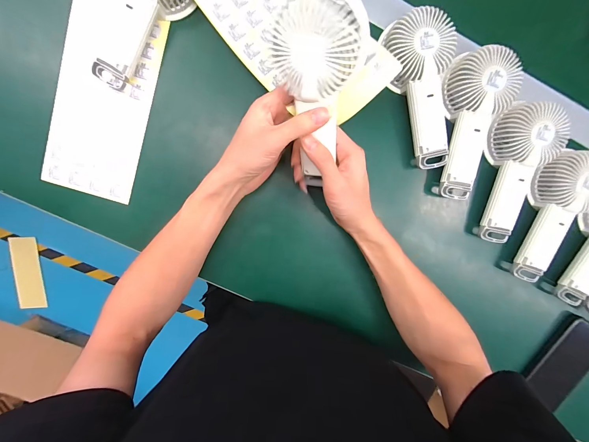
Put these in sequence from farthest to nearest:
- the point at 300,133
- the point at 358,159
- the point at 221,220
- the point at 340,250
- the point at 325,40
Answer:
the point at 340,250, the point at 221,220, the point at 358,159, the point at 300,133, the point at 325,40

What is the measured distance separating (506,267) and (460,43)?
309mm

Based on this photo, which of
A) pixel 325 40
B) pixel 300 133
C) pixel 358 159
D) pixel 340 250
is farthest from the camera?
pixel 340 250

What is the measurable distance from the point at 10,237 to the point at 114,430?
4.455ft

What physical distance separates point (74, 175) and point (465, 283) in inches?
22.23

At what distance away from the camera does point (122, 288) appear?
1.005 feet

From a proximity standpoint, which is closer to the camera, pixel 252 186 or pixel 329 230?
pixel 252 186

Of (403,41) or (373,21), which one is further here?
(373,21)

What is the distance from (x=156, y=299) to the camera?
0.307 m

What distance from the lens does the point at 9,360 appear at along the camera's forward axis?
2.945ft

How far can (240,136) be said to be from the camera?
27.1 centimetres

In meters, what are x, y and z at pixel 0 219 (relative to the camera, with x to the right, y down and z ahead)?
(-1.211, -0.006, 1.080)

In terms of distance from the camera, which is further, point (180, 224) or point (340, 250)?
point (340, 250)

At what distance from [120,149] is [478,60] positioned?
445 millimetres

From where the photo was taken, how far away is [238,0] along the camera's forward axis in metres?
0.292

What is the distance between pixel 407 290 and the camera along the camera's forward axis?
1.038 ft

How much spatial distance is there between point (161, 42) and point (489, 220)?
47.4 cm

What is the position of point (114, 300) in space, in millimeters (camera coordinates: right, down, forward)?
(-211, 93, 307)

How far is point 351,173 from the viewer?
0.276m

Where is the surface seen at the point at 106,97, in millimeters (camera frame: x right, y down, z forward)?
(-231, -151, 322)

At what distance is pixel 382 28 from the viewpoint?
0.325 metres

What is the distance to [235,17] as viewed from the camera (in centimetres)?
29.4

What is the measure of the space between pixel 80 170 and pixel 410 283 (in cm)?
43.9
